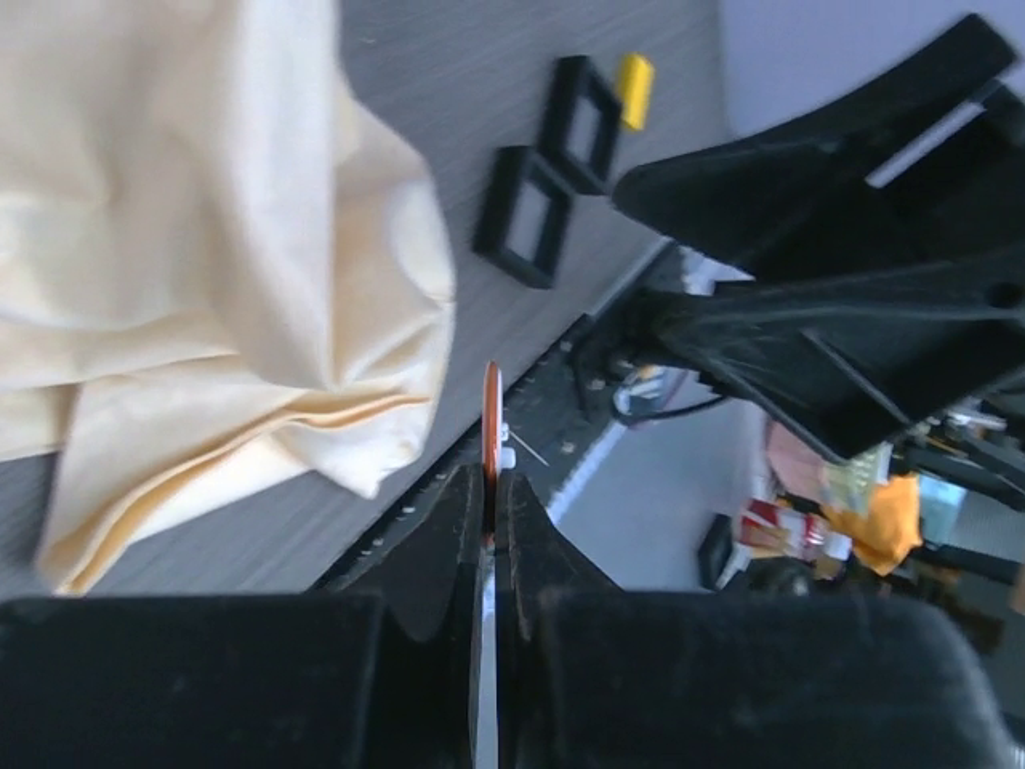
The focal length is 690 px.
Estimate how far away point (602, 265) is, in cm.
55.3
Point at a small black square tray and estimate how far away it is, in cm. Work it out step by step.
Location: (527, 209)
Endpoints: (510, 272), (541, 160)
Span in pixels = √((541 - 510)² + (272 - 160)²) = 116 px
True span ≈ 7.2 cm
Distance = focal length × true span / span in pixels = 690 × 7.2 / 116 = 42.8 cm
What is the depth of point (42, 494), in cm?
25.0
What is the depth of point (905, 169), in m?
0.229
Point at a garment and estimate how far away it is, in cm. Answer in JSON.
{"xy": [135, 271], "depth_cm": 21.8}
